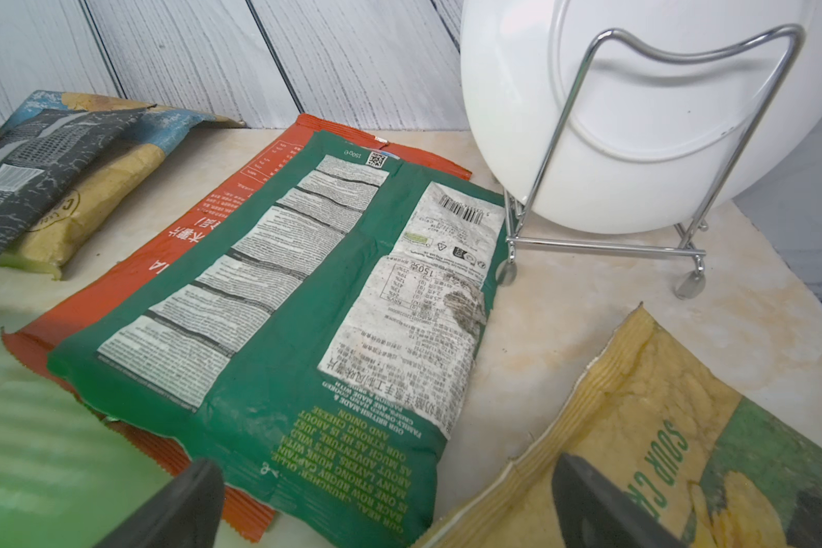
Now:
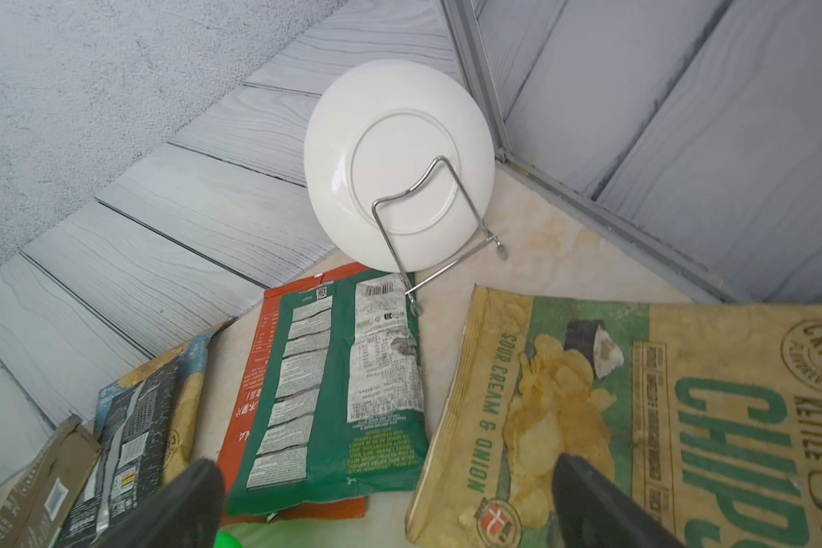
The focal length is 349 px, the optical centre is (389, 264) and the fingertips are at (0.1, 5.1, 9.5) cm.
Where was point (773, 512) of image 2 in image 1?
out of view
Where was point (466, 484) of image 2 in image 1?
out of view
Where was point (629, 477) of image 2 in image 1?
out of view
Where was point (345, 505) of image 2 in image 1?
[236, 500]
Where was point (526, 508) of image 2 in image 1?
out of view
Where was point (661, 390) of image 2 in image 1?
out of view
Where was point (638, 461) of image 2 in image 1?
out of view
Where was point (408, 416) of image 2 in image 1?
[424, 436]
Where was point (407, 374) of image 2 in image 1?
[453, 361]
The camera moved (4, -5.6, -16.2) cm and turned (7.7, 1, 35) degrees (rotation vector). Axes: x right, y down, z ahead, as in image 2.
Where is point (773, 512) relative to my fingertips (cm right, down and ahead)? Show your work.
Same point in image 1: out of view, so can't triangulate
Depth by eye ≈ 19.0 cm
Right of the camera ≈ 21.1 cm
Down from the camera ≈ 12.6 cm
From the fingertips = (right, down, depth) - fingertips = (21.1, 12.6, 19.0) - (0.1, 5.1, 9.5) = (21.0, 7.5, 9.5) cm
Between the fingers? no
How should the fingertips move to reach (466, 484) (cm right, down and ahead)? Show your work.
Same point in image 1: out of view, so can't triangulate
Depth by eye ≈ 26.7 cm
Right of the camera ≈ 5.9 cm
Down from the camera ≈ 15.7 cm
From the fingertips = (right, down, depth) - fingertips = (5.9, 15.7, 26.7) - (0.1, 5.1, 9.5) = (5.8, 10.6, 17.2) cm
Between the fingers? no
